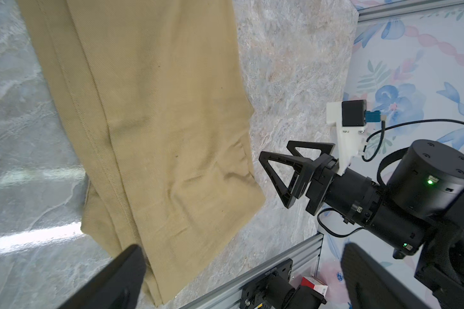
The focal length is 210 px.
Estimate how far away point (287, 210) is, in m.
0.564
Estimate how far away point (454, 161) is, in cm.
20.2
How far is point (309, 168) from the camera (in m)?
0.259
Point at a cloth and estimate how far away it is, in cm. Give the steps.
Pixel: (140, 84)
Endpoints: (61, 122), (247, 97)
Size in pixels = sqrt((247 - 61)**2 + (122 - 97)**2) = 188 px
Actual size ~ 26.5 cm
Distance = focal length * actual size / size in pixels = 210 * 26.5 / 188 = 29.6 cm
